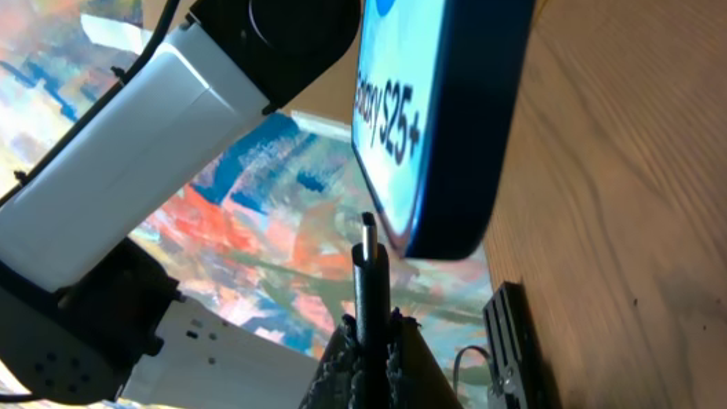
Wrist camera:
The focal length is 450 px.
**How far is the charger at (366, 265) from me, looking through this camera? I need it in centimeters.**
8.5

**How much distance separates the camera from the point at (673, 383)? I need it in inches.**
12.0

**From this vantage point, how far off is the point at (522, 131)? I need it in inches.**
25.0

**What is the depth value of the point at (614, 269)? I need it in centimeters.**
38.7

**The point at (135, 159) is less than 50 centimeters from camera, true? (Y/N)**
Y

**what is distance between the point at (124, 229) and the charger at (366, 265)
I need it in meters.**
0.209

